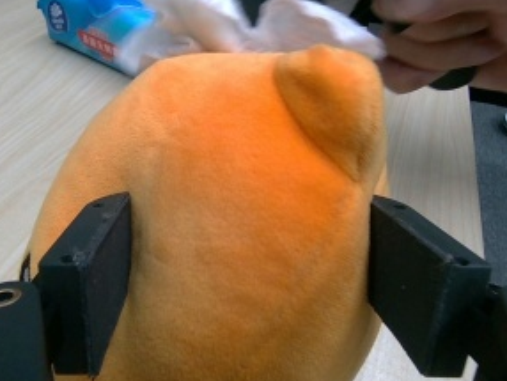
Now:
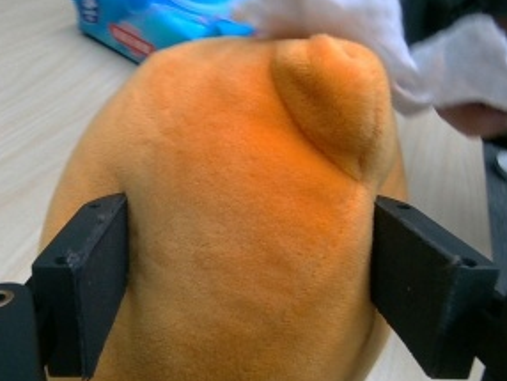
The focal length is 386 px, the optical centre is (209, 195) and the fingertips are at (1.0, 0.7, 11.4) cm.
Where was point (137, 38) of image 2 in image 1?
[105, 41]
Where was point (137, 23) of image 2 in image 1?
[103, 27]
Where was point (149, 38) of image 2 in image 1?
[115, 40]
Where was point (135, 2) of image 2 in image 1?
[99, 6]
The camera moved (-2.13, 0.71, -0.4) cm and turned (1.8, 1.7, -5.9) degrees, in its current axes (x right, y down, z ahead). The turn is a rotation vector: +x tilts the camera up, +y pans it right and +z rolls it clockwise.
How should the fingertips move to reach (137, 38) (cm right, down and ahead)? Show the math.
In image 1: (105, 41)
Lens distortion: small
Without the rotation = (105, 41) rotated by (-1.8, -1.7, 5.9) degrees = (110, 43)
Shift in x = 110 - 137 = -27 px
Pixels from centre = 110 - 209 = -99 px
Depth = (focal length · move right - pixels from centre · move ahead) / shift = (386 · (-2.13) - (-99) · (-0.4)) / (-27) = (-822.18 - 39.6) / (-27) = -861.78 / (-27) = 31.9 cm
Right of the camera = (x - centre x) · depth / focal length = (137 - 209) · 31.9 / 386 = -6.0 cm
Down from the camera = (y - centre y) · depth / focal length = (38 - 195) · 31.9 / 386 = -13.0 cm
From the fingertips = (right, down, depth) - fingertips = (-6.0, -13.0, 31.9) - (1.0, 0.7, 11.4) = (-7.0, -13.7, 20.5) cm
Is that point where the fingertips would close? no
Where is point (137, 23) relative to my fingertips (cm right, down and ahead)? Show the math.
In image 1: (103, 27)
Lens distortion: small
Without the rotation = (103, 27) rotated by (-1.8, -1.7, 5.9) degrees = (109, 29)
Shift in x = 109 - 137 = -28 px
Pixels from centre = 109 - 209 = -100 px
Depth = (focal length · move right - pixels from centre · move ahead) / shift = (386 · (-2.13) - (-100) · (-0.4)) / (-28) = (-822.18 - 40) / (-28) = -862.18 / (-28) = 30.8 cm
Right of the camera = (x - centre x) · depth / focal length = (137 - 209) · 30.8 / 386 = -5.7 cm
Down from the camera = (y - centre y) · depth / focal length = (23 - 195) · 30.8 / 386 = -13.7 cm
From the fingertips = (right, down, depth) - fingertips = (-5.7, -13.7, 30.8) - (1.0, 0.7, 11.4) = (-6.7, -14.4, 19.4) cm
Is that point where the fingertips would close? no
